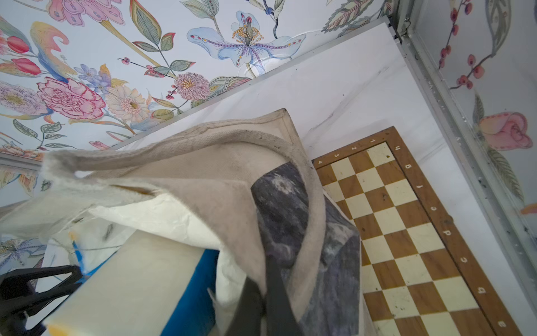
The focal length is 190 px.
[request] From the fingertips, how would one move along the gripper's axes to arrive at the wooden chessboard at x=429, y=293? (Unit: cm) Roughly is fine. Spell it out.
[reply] Eighteen centimetres to the right / twelve centimetres down / six centimetres forward.
